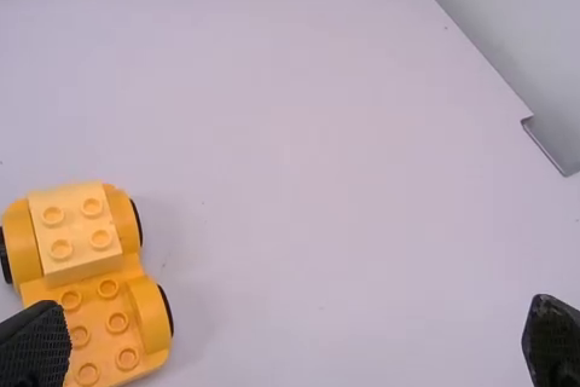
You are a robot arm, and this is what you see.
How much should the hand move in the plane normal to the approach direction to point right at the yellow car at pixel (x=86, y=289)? Left by 9.2 cm, down by 7.4 cm
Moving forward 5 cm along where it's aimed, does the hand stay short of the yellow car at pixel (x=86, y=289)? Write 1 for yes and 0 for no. 1
